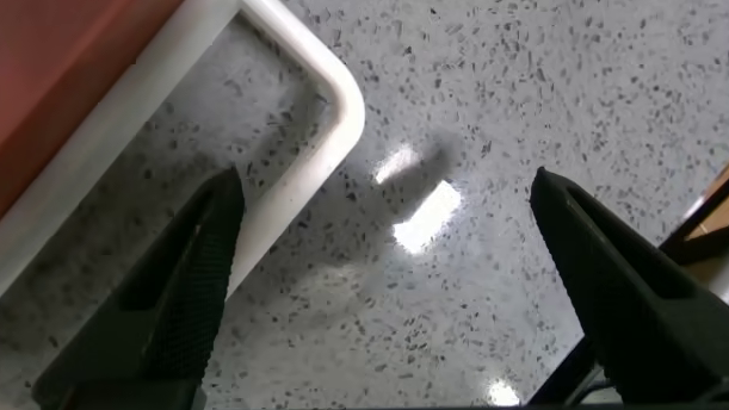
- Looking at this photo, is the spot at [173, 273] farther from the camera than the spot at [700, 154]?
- no
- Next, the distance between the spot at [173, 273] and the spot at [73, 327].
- That's roughly 8.3 cm.
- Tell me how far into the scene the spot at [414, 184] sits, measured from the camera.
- About 15.5 cm.
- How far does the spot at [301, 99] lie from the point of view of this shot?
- 13.8 cm from the camera.
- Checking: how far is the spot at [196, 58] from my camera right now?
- The depth is 12.7 cm.
